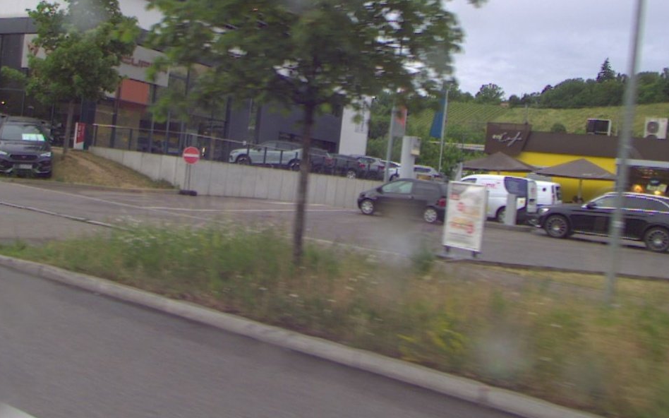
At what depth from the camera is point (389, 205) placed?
2426 centimetres

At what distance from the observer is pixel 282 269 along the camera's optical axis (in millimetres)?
8237

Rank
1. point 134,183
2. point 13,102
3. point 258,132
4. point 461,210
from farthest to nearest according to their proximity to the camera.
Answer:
1. point 13,102
2. point 258,132
3. point 134,183
4. point 461,210

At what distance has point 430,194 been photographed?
78.1 ft

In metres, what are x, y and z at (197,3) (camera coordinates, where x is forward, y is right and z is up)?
(7.70, -1.56, 2.24)

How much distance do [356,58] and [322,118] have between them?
230 cm

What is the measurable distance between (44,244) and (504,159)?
25.1 metres

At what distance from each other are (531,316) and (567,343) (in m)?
0.41

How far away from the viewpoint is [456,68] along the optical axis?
8967mm

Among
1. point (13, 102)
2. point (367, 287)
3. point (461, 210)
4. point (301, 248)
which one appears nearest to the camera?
point (367, 287)

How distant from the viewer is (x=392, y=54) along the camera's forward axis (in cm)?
894

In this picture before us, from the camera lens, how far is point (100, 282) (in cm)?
803

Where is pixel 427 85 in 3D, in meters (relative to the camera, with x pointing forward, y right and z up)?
(9.48, 1.23, 1.61)

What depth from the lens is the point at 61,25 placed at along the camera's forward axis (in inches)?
952

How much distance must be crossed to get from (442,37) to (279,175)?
21.4m

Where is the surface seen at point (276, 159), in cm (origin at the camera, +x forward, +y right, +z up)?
(3366, -285, 229)

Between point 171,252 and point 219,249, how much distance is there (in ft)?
2.12

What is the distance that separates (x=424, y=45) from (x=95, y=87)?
841 inches

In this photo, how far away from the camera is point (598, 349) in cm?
610

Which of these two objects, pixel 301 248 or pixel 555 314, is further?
pixel 301 248

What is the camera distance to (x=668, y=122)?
35784 mm

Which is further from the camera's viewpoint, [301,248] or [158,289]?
[301,248]

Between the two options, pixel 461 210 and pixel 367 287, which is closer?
pixel 367 287
